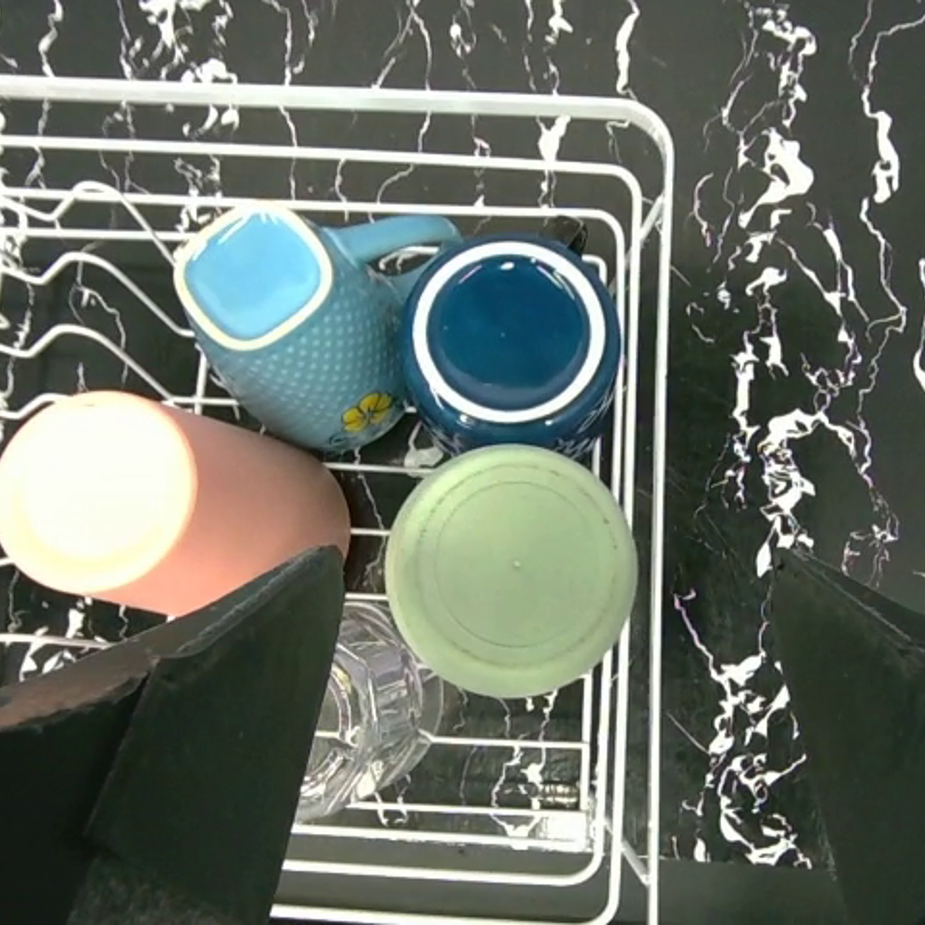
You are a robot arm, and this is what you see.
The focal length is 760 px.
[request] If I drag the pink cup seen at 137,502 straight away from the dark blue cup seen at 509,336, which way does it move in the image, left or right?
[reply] Left
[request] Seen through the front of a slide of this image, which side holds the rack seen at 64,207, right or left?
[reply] Left
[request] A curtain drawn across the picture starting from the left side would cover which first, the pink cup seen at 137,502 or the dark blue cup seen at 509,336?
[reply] The pink cup
